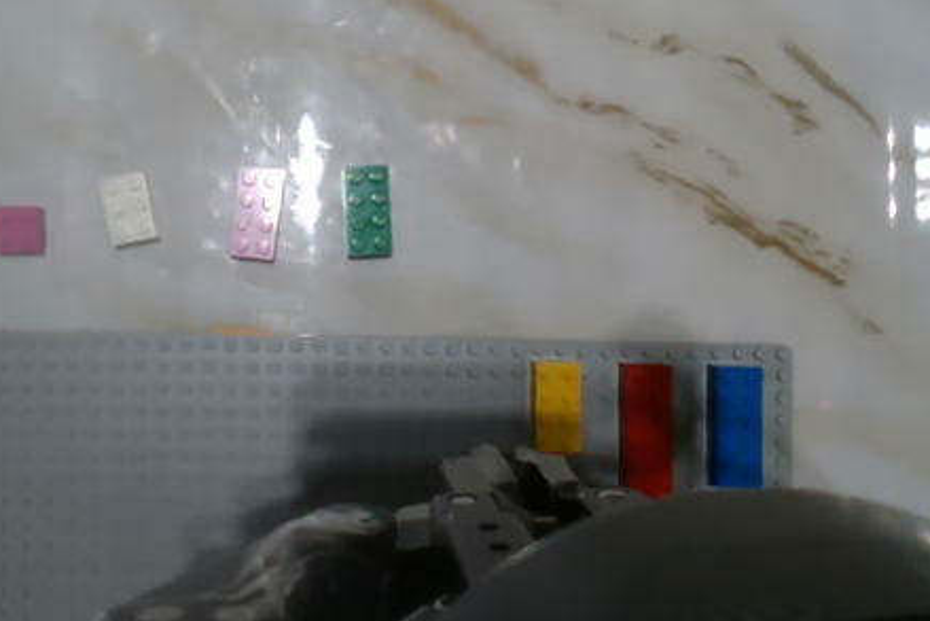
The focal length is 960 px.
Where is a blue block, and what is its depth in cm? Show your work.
Pixel: (731, 382)
Opposite edges: (708, 427), (761, 427)
Size in pixels = 761 − 708 = 53 px
Physical size ≈ 1.9 cm
Depth = focal length × physical size / size in pixels = 960 × 1.9 / 53 = 34.4 cm
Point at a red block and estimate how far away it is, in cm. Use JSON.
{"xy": [647, 380], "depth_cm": 34.7}
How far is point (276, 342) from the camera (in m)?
0.342
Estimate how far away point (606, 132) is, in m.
0.352
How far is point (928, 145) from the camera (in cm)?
35.8
